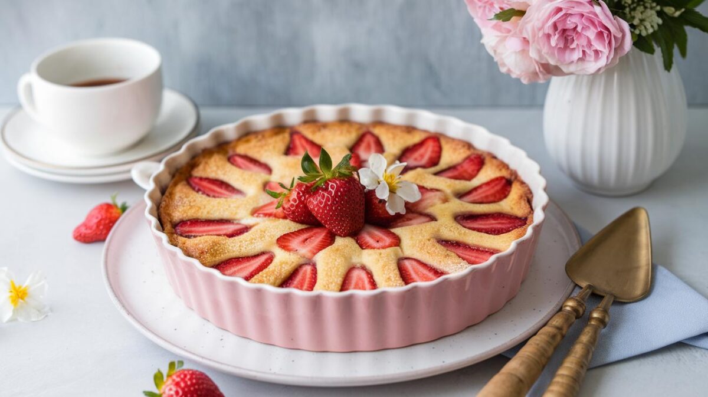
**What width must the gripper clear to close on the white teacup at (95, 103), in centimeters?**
About 11.1 cm.

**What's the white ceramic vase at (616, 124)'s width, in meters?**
0.108 m

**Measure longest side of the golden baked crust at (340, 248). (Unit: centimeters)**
Around 25.2 cm, longest side.

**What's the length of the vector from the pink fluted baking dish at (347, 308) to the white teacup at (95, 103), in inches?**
approx 12.4 in

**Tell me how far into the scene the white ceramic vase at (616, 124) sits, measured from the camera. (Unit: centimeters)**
That's 82.8 cm.

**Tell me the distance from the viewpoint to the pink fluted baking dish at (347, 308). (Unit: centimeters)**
67.4 cm.

